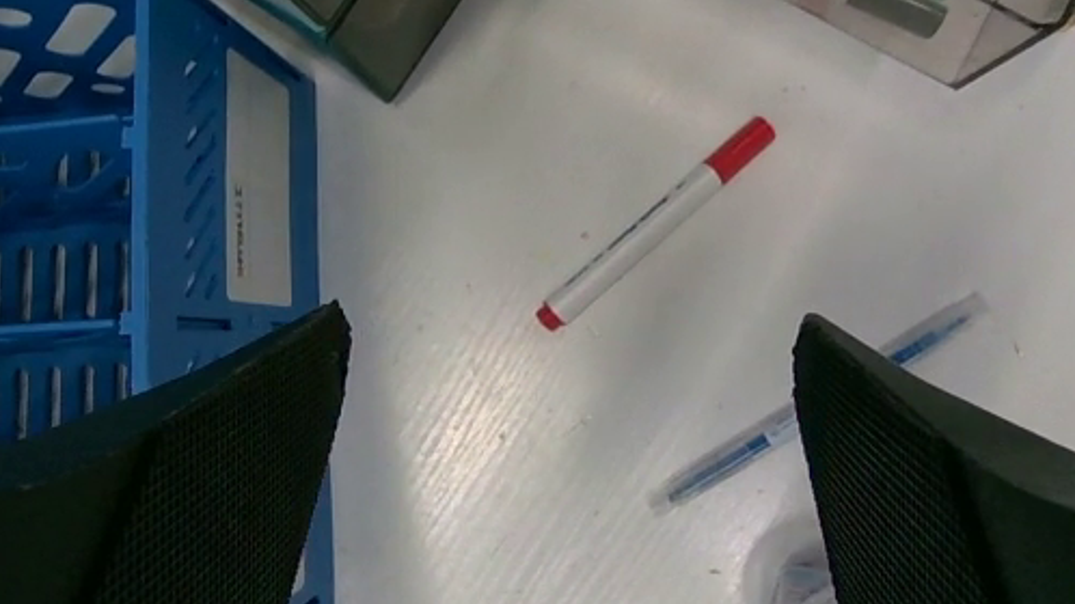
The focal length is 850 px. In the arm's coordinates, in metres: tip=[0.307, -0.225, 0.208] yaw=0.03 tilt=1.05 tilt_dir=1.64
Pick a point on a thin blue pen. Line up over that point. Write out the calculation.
Thin blue pen: pixel (741, 456)
Where the gripper would land: (620, 352)
Error right in the image ≈ 0.048 m
Error up in the image ≈ -0.040 m
Image right, in the arm's axes = (cos(yaw), sin(yaw)) = (cos(0.03), sin(0.03)) = (1.000, 0.030)
Image up, in the arm's axes = (-sin(yaw), cos(yaw)) = (-0.030, 1.000)
Move = error right × image right + error up × image up = 0.048 × (1.000, 0.030) + (-0.040) × (-0.030, 1.000) = (0.049, -0.039) m
Goal = tip + move = (0.307, -0.225) + (0.049, -0.039) = (0.356, -0.264) m
Length of the move = √(0.049² + (-0.039)²) = 0.063 m
Lined up before moving (within 0.02 m)? 0.063 ≥ 0.02, so no
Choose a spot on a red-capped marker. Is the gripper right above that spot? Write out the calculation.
Red-capped marker: pixel (657, 221)
Where the gripper would land: (620, 352)
Error right in the image ≈ 0.015 m
Error up in the image ≈ 0.053 m
Image right, in the arm's axes = (cos(yaw), sin(yaw)) = (cos(0.03), sin(0.03)) = (1.000, 0.030)
Image up, in the arm's axes = (-sin(yaw), cos(yaw)) = (-0.030, 1.000)
Move = error right × image right + error up × image up = 0.015 × (1.000, 0.030) + 0.053 × (-0.030, 1.000) = (0.013, 0.053) m
Goal = tip + move = (0.307, -0.225) + (0.013, 0.053) = (0.320, -0.172) m
Length of the move = √(0.013² + 0.053²) = 0.055 m
Lined up (within 0.02 m)? 0.055 ≥ 0.02, so no
